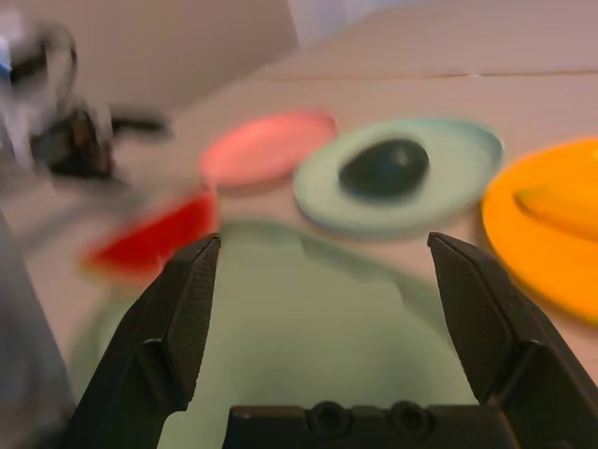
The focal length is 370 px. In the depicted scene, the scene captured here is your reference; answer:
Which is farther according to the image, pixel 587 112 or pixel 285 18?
pixel 285 18

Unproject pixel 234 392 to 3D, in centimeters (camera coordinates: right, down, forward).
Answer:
(-3.8, 10.7, 23.2)

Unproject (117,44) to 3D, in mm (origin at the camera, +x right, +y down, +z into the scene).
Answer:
(-492, -500, 1015)

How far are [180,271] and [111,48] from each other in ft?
3.745

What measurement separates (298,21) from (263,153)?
1074mm

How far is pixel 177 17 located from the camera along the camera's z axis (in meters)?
1.094

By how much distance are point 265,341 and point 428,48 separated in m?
0.648

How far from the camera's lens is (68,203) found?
572 mm

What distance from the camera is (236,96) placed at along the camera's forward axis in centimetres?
79.7

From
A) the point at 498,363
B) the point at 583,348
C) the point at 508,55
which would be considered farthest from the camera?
the point at 508,55

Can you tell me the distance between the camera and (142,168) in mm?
604

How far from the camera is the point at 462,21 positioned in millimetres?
758

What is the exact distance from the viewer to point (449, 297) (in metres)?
0.113

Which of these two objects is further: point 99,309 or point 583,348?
point 99,309

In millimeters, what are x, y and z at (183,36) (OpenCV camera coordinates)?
(-338, -575, 1117)

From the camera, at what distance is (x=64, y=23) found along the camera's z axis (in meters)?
0.929

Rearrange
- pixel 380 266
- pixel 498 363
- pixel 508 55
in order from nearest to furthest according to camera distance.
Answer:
1. pixel 498 363
2. pixel 380 266
3. pixel 508 55

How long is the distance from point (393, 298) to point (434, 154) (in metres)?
0.187

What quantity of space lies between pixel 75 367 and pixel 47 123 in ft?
0.858

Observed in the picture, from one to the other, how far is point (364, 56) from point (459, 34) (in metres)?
0.180

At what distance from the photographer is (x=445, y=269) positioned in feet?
0.386

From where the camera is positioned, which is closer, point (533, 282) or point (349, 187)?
point (533, 282)

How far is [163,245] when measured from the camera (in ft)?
1.098
